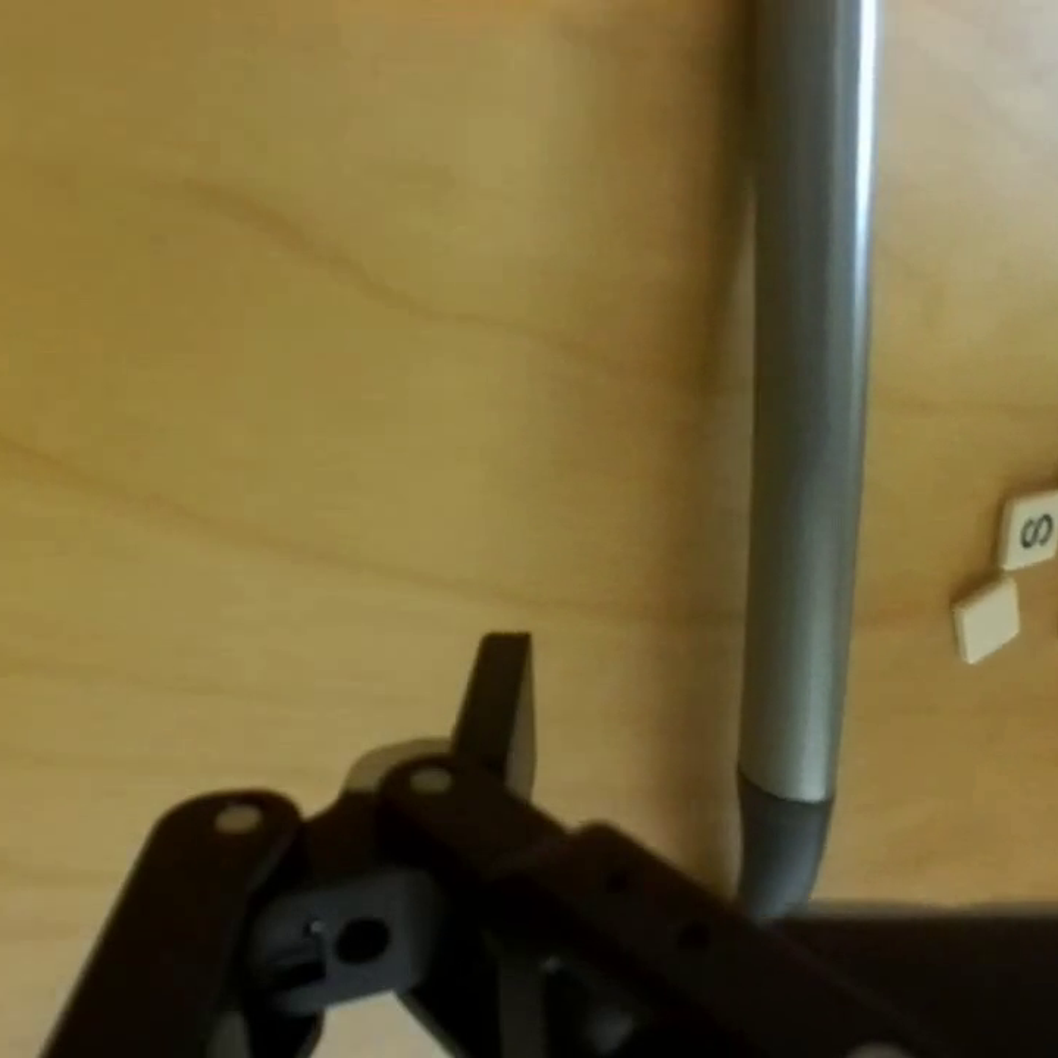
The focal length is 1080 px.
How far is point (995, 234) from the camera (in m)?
0.242
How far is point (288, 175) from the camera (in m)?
0.166
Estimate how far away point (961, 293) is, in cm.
24.3
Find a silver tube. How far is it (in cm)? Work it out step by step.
Pixel: (786, 607)
Endpoints: (754, 450), (861, 452)
Size in the image = √((861 - 754)² + (452 - 450)²) = 107 px
Actual size ≈ 2.0 cm
Distance = focal length × actual size / size in the image = 1080 × 2.0 / 107 = 20.2 cm
